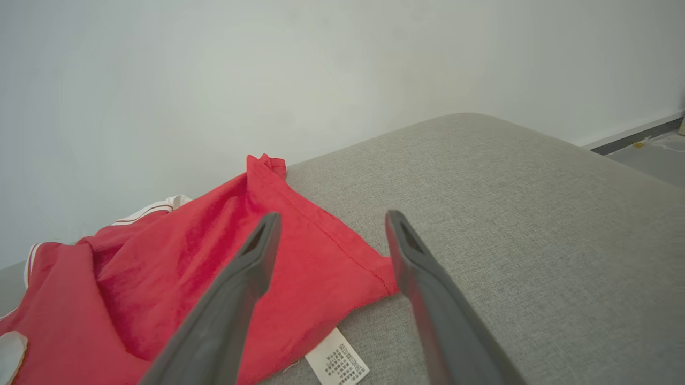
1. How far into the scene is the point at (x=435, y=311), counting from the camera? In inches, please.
Roughly 2.7 inches
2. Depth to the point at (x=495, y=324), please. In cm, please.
Roughly 15.0 centimetres
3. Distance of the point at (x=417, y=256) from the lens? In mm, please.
Roughly 84 millimetres
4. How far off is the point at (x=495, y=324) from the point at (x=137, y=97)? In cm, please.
Roughly 64.5 centimetres
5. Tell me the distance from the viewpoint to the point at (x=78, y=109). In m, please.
Roughly 0.464 metres
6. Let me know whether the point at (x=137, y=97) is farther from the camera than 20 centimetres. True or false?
True
